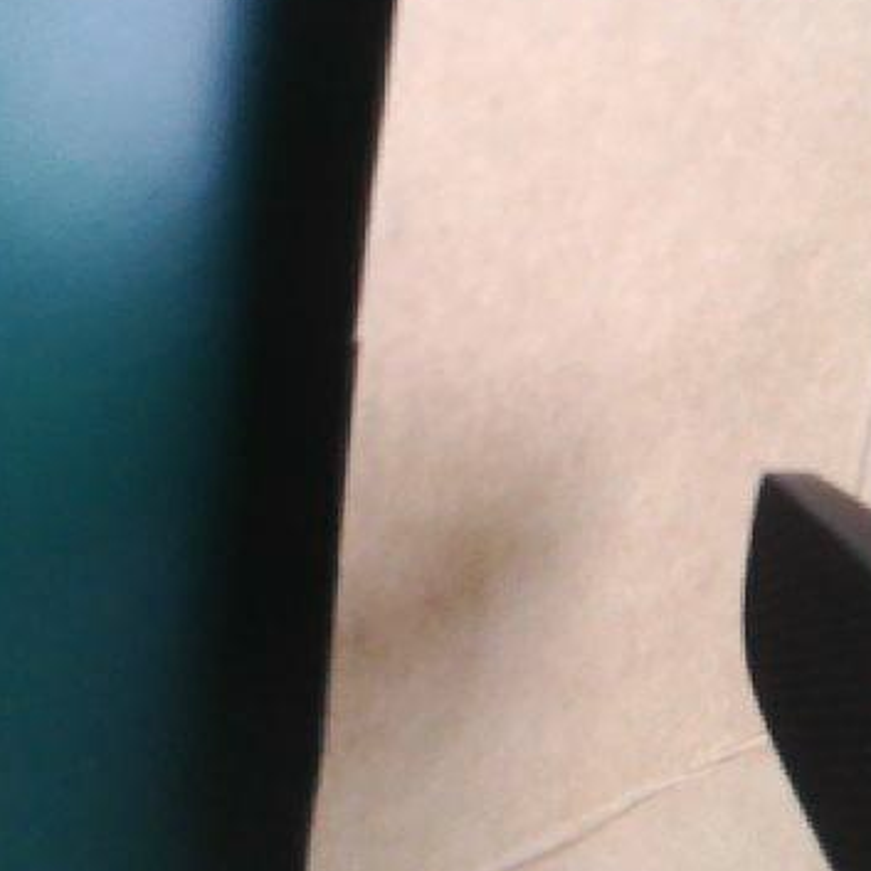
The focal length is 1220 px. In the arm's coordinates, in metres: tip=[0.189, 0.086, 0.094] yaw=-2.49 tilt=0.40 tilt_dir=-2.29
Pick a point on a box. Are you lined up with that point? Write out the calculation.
Box: pixel (667, 220)
Where the gripper would land: (342, 565)
Gap right in the picture ≈ 0.045 m
Gap up in the picture ≈ 0.027 m
Picture right, in the arm's axes = (cos(yaw), sin(yaw)) = (cos(-2.49), sin(-2.49)) = (-0.795, -0.606)
Picture up, in the arm's axes = (-sin(yaw), cos(yaw)) = (0.606, -0.795)
Move = gap right × picture right + gap up × picture up = 0.045 × (-0.795, -0.606) + 0.027 × (0.606, -0.795) = (-0.019, -0.049) m
Goal = tip + move = (0.189, 0.086) + (-0.019, -0.049) = (0.170, 0.037) m
Distance to move = √((-0.019)² + (-0.049)²) = 0.053 m
Lined up (within 0.02 m)? 0.053 ≥ 0.02, so no
